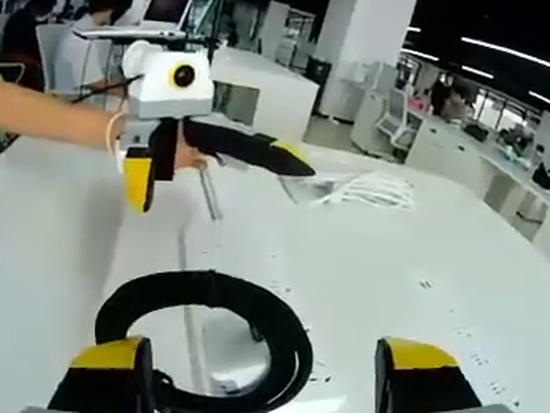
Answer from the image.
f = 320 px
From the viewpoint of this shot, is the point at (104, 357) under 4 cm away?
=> no
